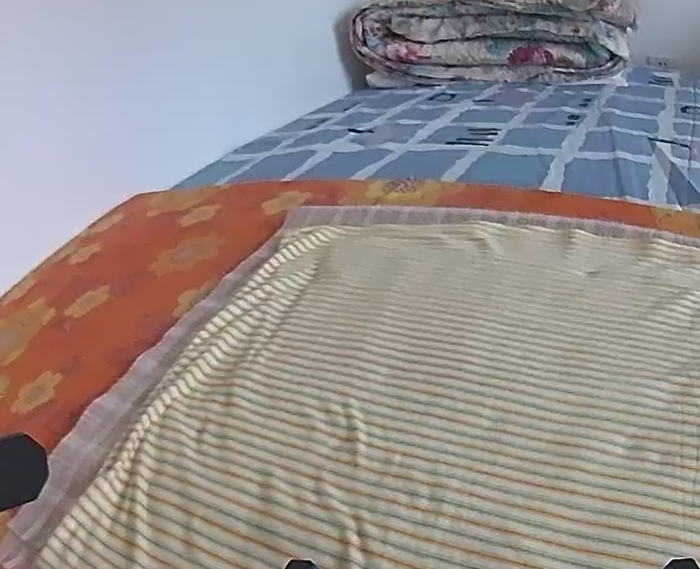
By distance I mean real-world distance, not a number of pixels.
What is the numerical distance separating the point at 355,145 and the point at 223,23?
1.537 ft

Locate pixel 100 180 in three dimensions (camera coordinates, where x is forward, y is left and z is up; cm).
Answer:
(102.2, 46.6, 20.9)

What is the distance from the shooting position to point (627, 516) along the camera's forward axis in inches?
10.79

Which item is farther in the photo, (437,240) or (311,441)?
(437,240)

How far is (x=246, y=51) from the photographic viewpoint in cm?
129.2

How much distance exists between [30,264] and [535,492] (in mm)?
909

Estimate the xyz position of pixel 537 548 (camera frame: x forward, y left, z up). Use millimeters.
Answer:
(271, -94, -135)

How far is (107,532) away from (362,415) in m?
0.194

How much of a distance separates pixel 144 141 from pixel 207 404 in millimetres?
819

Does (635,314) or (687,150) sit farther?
(687,150)

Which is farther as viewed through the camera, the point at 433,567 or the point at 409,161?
the point at 409,161

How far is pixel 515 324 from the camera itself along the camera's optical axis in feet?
1.446

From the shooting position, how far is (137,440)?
40.8 cm

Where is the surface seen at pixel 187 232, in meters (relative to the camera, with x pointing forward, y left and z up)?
(0.812, 0.228, 0.079)

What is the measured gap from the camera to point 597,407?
0.350 m

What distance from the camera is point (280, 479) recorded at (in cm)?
35.3

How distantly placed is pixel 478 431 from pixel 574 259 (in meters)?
0.228

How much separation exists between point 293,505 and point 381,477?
55 mm

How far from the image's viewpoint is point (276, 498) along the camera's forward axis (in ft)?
1.114

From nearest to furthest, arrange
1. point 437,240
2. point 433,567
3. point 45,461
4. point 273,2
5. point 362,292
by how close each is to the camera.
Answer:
point 45,461
point 433,567
point 362,292
point 437,240
point 273,2

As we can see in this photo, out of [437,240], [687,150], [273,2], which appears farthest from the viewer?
[273,2]

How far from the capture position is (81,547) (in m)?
0.339

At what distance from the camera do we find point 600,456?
315 millimetres
